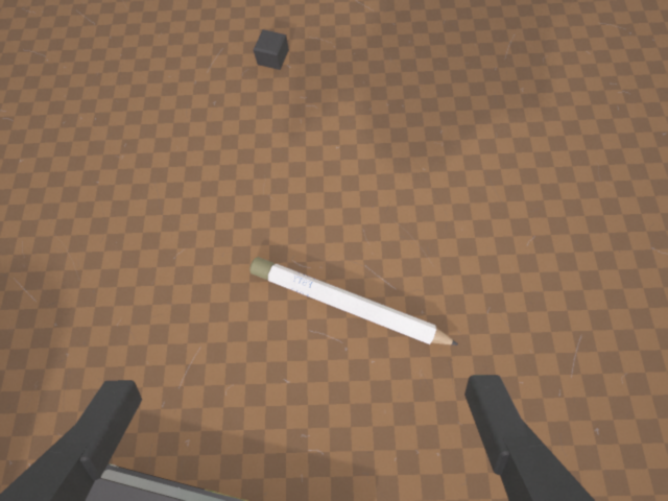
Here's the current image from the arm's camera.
How far does the camera sit from the pencil at (350, 302), in mm? A rough figure will do. Answer in JSON.
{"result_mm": 186}
How far does the camera sit from the block at (270, 49), in mm? A rough figure will do. Answer in JSON.
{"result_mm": 228}
How far does the camera sit from the surface at (645, 40), in mm? A rough figure will do. Answer in JSON.
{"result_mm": 240}
How far does the camera sit from the surface at (228, 55), in mm? A rough figure will do. Answer in JSON.
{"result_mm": 246}
How far does the camera sit from the surface at (129, 118), in mm? A rough figure will do. Answer in JSON.
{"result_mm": 233}
How far does the camera sit from the surface at (385, 34), in mm? A rough figure will do. Answer in JSON.
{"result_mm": 247}
